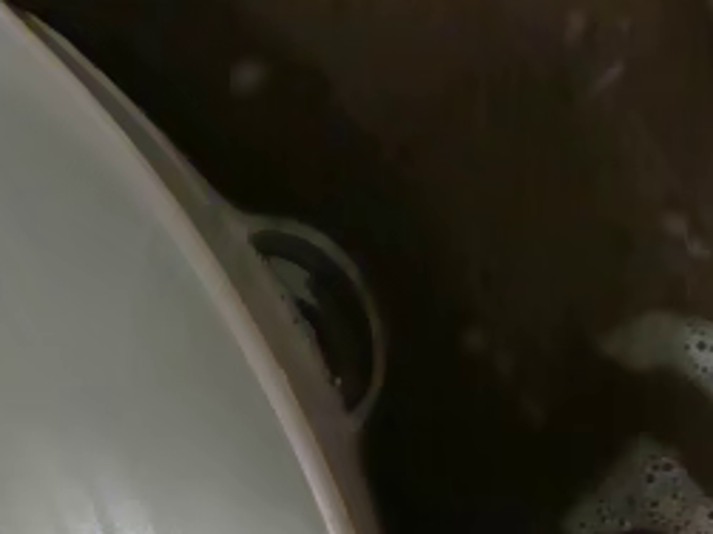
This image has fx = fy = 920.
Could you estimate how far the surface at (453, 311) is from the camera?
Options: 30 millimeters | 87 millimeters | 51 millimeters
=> 87 millimeters
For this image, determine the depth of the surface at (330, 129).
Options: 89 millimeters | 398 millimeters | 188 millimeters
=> 89 millimeters
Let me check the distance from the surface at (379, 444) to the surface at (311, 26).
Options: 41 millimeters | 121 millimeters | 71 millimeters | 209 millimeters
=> 41 millimeters
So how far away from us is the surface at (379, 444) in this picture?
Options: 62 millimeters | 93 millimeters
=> 93 millimeters
